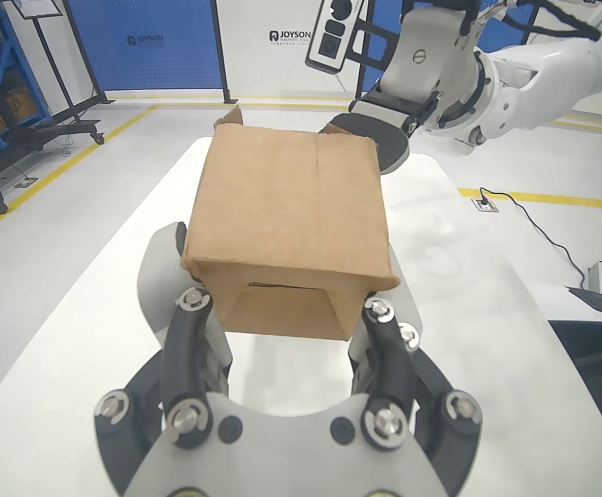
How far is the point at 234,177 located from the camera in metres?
0.110

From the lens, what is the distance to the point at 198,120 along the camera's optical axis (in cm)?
247.2

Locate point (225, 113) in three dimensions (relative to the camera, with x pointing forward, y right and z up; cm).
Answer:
(260.6, -77.5, 137.7)

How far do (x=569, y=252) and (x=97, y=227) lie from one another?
8.121ft

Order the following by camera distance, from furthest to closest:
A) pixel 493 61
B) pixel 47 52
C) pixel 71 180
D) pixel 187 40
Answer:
pixel 187 40 > pixel 47 52 > pixel 71 180 > pixel 493 61

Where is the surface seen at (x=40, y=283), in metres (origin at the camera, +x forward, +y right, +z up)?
(1.050, -1.148, -0.154)

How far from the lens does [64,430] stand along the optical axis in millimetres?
202

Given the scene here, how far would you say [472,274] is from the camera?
0.373 m

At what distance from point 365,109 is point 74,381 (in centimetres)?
34.9

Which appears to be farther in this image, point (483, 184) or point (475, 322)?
point (483, 184)

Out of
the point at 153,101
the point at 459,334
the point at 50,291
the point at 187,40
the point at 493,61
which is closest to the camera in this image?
the point at 493,61

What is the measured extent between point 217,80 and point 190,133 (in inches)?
38.71

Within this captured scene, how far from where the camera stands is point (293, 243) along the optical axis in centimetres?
9.9

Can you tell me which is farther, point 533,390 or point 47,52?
point 47,52

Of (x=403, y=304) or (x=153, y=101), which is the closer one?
(x=403, y=304)

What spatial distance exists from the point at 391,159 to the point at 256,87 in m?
3.208

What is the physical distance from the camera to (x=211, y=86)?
9.220 feet

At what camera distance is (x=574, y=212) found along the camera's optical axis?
61.23 inches

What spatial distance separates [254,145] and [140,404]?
0.107m

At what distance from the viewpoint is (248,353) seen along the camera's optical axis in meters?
0.268

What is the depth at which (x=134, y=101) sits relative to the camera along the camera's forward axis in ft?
9.538

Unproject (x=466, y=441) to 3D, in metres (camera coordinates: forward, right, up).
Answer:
(0.066, 0.043, -0.049)

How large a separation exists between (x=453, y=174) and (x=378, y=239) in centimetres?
208.2
